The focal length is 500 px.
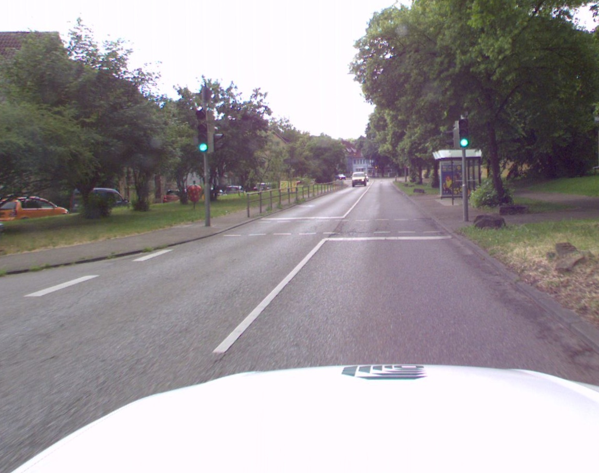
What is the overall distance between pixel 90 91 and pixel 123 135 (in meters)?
1.95

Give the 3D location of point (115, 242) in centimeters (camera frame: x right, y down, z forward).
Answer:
(-444, 8, 1354)

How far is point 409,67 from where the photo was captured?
1752cm

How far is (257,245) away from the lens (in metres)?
12.4

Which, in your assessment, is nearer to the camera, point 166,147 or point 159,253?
point 159,253

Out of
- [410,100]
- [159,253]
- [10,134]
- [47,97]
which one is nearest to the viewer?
[159,253]

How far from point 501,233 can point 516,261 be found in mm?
3675

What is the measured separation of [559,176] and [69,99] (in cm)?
3448

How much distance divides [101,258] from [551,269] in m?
8.72

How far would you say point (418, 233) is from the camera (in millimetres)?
13370

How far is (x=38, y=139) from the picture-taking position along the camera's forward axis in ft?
50.6

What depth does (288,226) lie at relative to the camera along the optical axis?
1693 centimetres

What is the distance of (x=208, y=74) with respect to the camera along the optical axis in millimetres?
31107

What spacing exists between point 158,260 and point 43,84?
446 inches

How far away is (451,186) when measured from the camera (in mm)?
27709

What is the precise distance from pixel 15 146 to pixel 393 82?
40.1 ft

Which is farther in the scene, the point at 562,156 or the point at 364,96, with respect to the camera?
the point at 562,156

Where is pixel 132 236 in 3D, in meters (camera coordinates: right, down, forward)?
(-4.43, -0.08, 14.79)

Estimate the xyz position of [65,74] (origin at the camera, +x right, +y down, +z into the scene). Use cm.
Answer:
(-803, -566, 1853)

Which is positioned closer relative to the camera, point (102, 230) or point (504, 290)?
point (504, 290)

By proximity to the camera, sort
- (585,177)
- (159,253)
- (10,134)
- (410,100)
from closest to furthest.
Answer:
(159,253) < (10,134) < (410,100) < (585,177)

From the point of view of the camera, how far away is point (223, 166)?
105ft

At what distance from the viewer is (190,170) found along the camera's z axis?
88.3 feet
